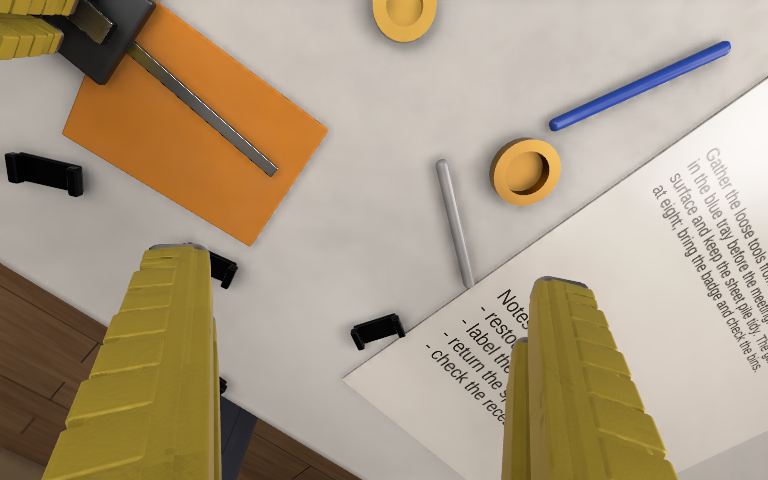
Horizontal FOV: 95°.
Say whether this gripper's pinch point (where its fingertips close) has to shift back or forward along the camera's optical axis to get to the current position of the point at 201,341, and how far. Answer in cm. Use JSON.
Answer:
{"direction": "back", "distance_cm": 5.9}

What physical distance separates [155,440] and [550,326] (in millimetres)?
102

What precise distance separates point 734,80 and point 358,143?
0.328 meters

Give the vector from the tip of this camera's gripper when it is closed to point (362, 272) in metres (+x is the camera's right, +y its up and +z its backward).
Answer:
(-0.018, -0.007, -0.224)

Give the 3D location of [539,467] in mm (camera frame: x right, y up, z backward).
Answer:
(32, -46, -72)

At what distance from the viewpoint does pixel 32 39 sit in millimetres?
221

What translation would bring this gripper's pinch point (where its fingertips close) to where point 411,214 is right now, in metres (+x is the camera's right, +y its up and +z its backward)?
(0.031, 0.052, -0.199)

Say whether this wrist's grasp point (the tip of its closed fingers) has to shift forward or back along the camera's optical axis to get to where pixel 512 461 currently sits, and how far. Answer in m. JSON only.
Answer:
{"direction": "back", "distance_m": 0.046}

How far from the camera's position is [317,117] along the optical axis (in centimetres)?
30.5

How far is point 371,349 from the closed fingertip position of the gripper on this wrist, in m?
0.283

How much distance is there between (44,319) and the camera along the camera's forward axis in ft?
4.048

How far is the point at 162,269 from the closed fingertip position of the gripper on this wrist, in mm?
75

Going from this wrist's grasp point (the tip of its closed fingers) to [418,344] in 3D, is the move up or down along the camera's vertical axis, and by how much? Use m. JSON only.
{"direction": "down", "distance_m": 0.092}

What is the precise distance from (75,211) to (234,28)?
0.750ft

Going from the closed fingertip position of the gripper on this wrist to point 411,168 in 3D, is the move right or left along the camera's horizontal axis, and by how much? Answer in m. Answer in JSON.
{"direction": "right", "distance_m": 0.030}

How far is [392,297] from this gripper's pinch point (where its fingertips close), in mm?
240

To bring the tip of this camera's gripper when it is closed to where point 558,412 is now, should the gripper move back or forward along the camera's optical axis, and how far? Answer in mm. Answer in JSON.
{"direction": "back", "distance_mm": 66}

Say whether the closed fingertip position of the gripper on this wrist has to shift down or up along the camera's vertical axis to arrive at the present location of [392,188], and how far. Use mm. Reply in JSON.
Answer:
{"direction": "up", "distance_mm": 76}

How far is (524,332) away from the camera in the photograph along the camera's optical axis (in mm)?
402

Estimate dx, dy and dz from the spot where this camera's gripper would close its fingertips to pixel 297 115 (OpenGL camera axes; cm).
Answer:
(-6.9, 13.3, -15.6)
